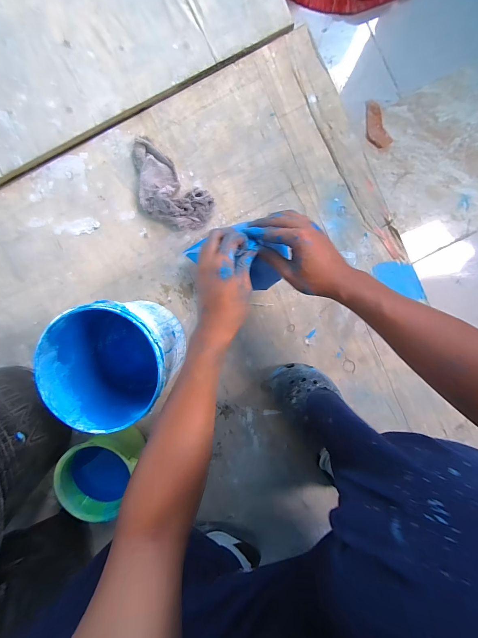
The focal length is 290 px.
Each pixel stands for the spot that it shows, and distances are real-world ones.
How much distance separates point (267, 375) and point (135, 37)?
0.658 m

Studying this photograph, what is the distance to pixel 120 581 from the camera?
0.840 ft

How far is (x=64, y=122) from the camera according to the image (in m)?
0.498

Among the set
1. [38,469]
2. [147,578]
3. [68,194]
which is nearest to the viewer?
[147,578]

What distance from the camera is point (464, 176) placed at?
23.98 inches

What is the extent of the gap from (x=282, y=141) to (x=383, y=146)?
236mm

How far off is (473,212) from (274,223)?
1.664 feet

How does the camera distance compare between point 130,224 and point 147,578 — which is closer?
point 147,578

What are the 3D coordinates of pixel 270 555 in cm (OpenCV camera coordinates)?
(6.3, 49.0, 61.2)

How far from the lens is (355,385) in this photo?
575 millimetres

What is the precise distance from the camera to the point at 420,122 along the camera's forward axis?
603mm

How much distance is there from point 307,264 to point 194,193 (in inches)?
10.87

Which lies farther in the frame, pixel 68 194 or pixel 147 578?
pixel 68 194

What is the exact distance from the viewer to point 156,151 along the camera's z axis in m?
0.513

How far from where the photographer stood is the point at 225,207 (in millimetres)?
539

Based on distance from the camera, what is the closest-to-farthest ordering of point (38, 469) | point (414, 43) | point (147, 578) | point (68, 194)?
point (147, 578) → point (38, 469) → point (68, 194) → point (414, 43)

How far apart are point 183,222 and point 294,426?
1.429ft

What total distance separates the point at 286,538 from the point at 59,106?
3.124ft

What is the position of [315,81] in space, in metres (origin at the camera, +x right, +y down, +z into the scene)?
(0.135, -0.427, 0.509)

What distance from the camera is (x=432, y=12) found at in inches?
22.99

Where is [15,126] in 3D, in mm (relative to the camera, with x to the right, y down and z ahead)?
(-410, -353, 494)

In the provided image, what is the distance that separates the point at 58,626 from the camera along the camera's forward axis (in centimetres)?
27.8

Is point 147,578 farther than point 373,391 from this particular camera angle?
No
